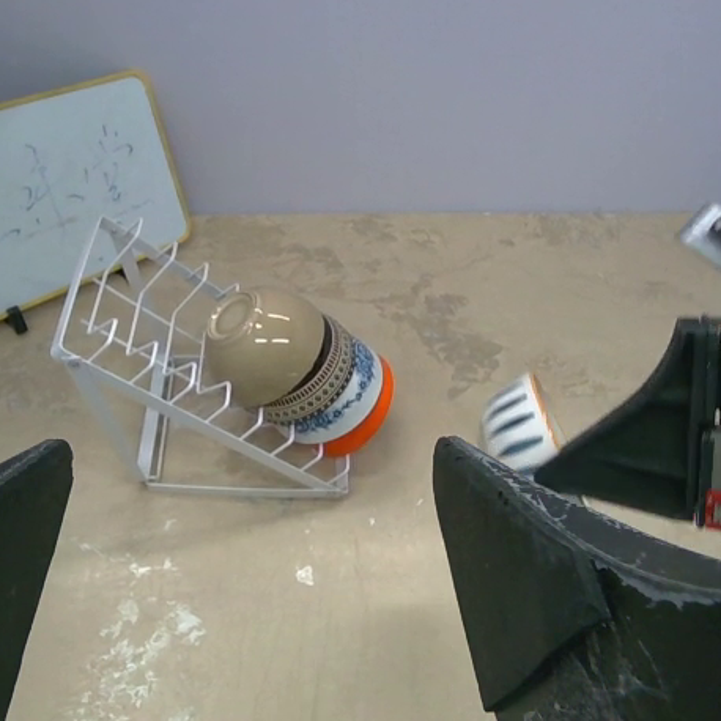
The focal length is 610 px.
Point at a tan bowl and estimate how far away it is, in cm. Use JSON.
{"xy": [265, 331], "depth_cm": 50.3}
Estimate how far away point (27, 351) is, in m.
0.683
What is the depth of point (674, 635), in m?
0.057
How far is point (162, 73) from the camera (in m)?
0.726
